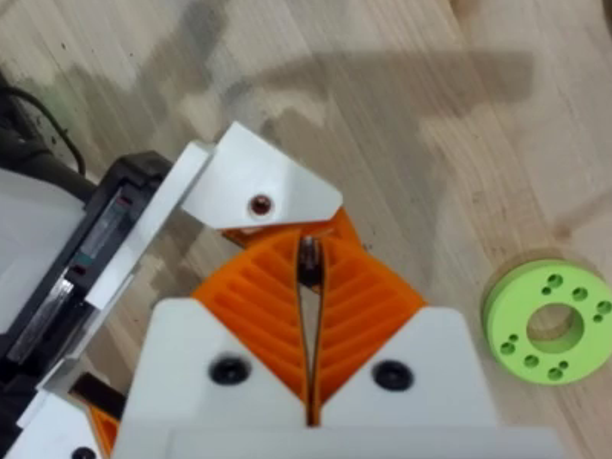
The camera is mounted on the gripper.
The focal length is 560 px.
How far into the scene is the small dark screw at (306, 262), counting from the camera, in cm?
18.1 cm from the camera.

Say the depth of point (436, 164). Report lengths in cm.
Roughly 38.0 cm from the viewpoint.

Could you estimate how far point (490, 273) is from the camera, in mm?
About 401 mm.

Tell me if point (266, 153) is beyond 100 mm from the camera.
Yes.

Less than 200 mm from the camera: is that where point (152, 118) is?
No.

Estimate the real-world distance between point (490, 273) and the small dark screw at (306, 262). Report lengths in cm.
Roughly 25.7 cm.

